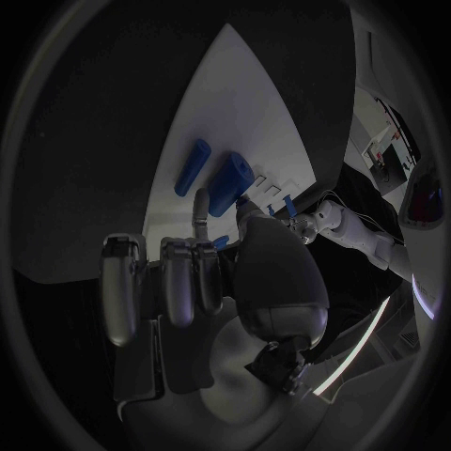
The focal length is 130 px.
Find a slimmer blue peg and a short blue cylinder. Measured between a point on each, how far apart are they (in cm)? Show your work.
Slimmer blue peg: at (192, 166), depth ≈ 9.6 cm
Short blue cylinder: at (228, 184), depth ≈ 11.5 cm
Gap across the image ≈ 3.1 cm
Depth gap = 11.5 - 9.6 = 1.9 cm
Straight-line distance = √(gap across the image² + depth gap²) = √(3.1² + 1.9²) = 3.6 cm
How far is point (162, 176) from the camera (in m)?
0.105
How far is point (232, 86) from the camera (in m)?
0.063
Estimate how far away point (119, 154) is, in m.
0.071
